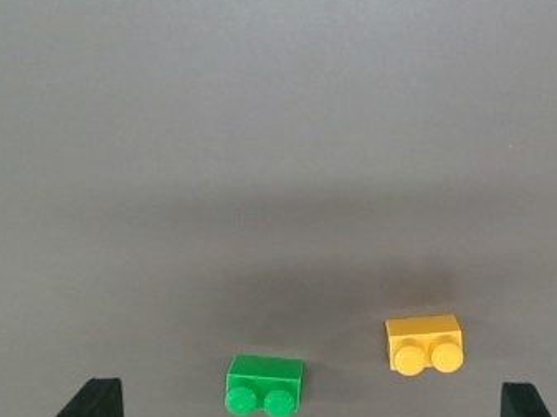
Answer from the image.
the green two-stud brick seen at (260,383) measured width (centimeters)	4.4
the green two-stud brick seen at (260,383) longest dimension (centimeters)	6.3
lens-to-green two-stud brick seen at (260,383) distance (centimeters)	54.0
